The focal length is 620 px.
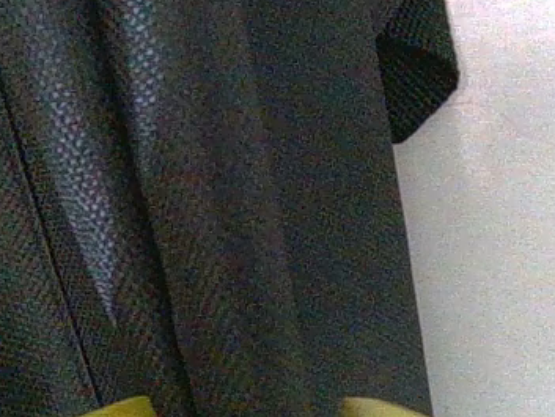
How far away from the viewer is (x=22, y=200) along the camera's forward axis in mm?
123

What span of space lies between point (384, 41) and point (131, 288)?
3.55 inches

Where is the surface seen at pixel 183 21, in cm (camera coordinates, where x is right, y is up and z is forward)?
(-1.1, 2.2, 7.1)

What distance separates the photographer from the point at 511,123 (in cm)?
14.1

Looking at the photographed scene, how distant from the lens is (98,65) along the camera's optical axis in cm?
7.3

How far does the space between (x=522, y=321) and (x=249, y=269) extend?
3.70 inches

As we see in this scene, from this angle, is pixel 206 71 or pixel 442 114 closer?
pixel 206 71

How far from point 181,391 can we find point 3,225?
0.221 feet

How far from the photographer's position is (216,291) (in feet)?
0.249

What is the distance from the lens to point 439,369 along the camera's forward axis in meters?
0.156

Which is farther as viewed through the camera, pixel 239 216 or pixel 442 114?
pixel 442 114

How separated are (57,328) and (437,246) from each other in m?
0.090

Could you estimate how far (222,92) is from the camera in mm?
74

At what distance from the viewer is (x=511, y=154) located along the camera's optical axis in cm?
14.2

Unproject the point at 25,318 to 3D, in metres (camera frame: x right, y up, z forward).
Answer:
(-0.054, -0.023, 0.129)

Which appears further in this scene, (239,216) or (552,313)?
(552,313)

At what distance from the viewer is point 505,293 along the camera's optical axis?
0.147 m

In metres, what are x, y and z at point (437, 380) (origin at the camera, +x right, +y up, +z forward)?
(0.040, -0.043, 0.157)

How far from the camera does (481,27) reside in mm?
140

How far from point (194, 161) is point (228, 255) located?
1.2 cm

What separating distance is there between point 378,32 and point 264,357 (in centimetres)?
8.5
